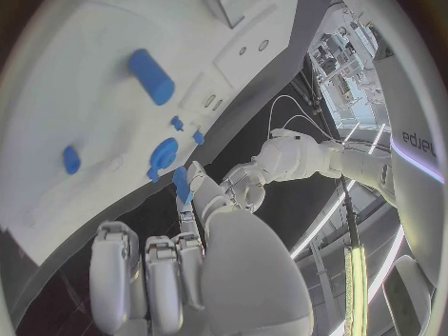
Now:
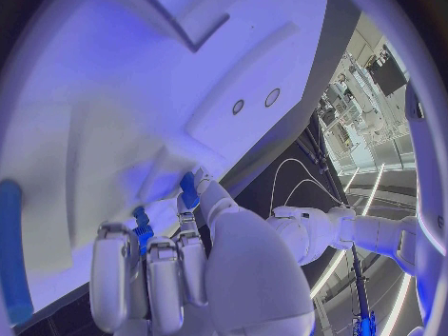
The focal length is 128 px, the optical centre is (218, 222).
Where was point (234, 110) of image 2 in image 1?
[240, 53]
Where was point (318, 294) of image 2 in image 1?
[314, 240]
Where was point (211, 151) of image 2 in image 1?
[223, 80]
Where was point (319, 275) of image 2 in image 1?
[314, 216]
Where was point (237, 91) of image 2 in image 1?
[242, 42]
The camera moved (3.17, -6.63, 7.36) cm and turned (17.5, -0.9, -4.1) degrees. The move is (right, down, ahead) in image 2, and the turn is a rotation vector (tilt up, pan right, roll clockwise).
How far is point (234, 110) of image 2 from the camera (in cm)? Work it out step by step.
In image 1: (240, 53)
Lens distortion: too large to triangulate
Depth ≈ 9.6 cm
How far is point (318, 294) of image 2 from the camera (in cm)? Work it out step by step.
In image 1: (314, 240)
Lens distortion: too large to triangulate
Depth ≈ 220.4 cm
